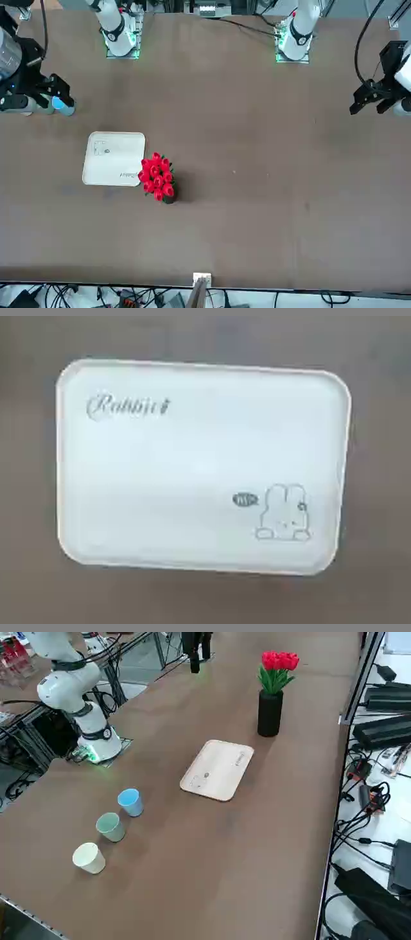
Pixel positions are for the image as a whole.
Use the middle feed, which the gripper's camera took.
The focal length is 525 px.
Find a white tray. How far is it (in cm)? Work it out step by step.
Pixel: (205, 468)
Edges: (56, 460), (344, 474)
Size in pixels = sqrt((344 - 56)**2 + (474 - 460)**2) = 288 px
Physical size ~ 31.2 cm
Depth = focal length * physical size / size in pixels = 525 * 31.2 / 288 = 56.9 cm
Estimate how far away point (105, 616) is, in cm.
60.2
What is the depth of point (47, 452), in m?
0.564
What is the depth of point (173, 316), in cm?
53.5
